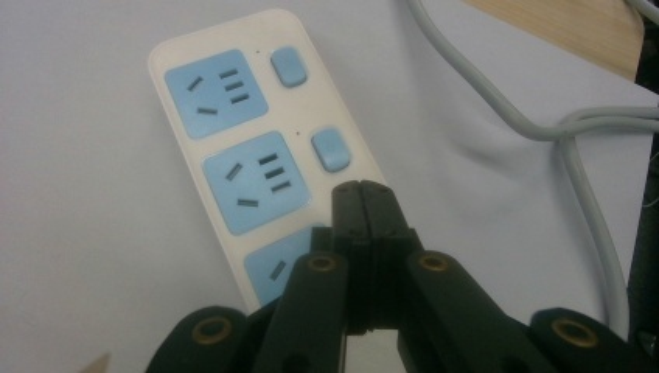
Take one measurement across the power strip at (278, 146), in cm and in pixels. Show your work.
True span ~ 6.9 cm
Edge pixels: (194, 182), (350, 116)
Span in pixels = sqrt((350 - 194)**2 + (182 - 116)**2) = 169 px
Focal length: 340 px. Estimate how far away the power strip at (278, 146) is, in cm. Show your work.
Distance = focal length * true span / span in pixels = 340 * 6.9 / 169 = 13.9 cm
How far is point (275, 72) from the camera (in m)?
0.15
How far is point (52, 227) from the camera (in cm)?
14.7
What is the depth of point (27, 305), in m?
0.14
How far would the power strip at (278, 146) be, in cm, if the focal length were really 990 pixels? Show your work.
Distance = focal length * true span / span in pixels = 990 * 6.9 / 169 = 40.4 cm
